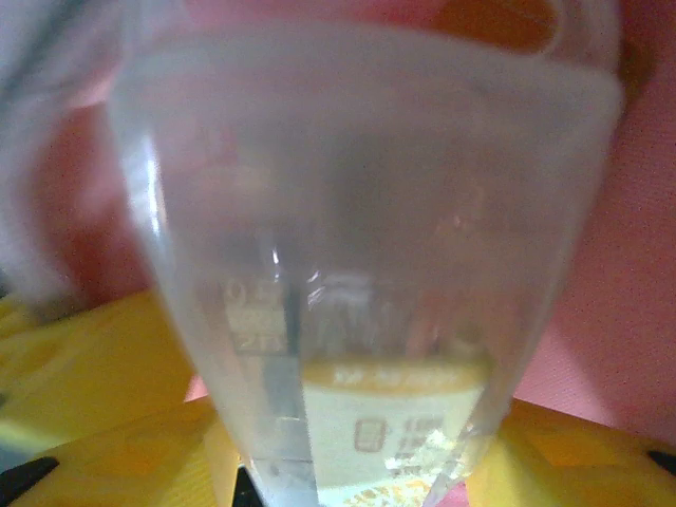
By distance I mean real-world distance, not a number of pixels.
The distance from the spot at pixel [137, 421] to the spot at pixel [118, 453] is 0.7cm.
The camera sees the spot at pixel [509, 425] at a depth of 7.1cm.
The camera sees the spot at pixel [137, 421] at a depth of 7.5cm.
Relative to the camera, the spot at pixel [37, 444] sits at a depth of 7.4cm.
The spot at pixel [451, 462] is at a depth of 8.0cm.
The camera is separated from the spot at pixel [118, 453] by 6.8cm.
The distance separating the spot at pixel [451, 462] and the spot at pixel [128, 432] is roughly 6.0cm.
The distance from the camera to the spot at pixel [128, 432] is 7.2cm.
